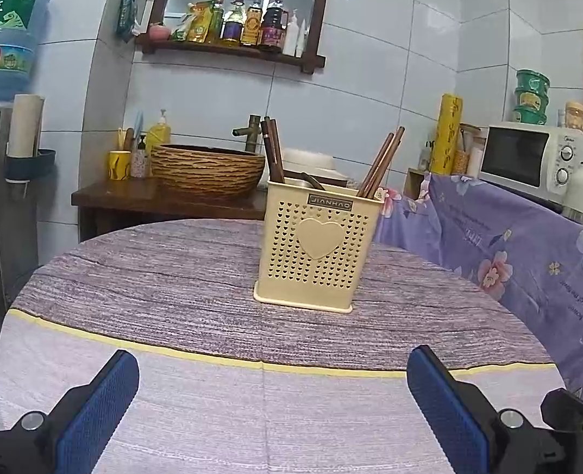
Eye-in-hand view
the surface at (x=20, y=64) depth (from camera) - 60.3 cm
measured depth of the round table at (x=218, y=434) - 20.8 cm
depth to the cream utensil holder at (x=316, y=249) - 40.4 cm
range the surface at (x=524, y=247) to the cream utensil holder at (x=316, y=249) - 72.3 cm
